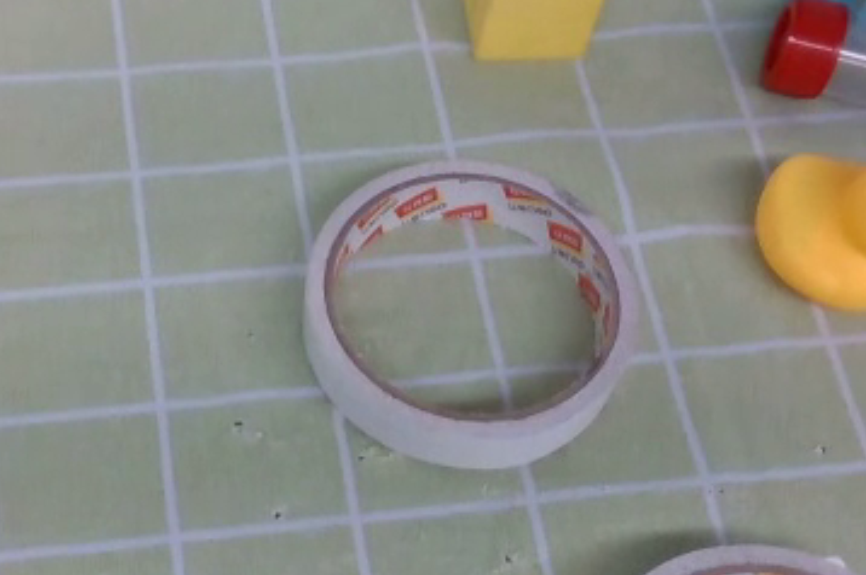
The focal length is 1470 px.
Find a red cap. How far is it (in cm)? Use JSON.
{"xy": [809, 39], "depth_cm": 50.0}
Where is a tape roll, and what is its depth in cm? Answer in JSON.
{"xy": [441, 192], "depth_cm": 47.5}
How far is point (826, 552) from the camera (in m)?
0.431
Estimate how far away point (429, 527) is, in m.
0.427
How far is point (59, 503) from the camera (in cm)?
42.4
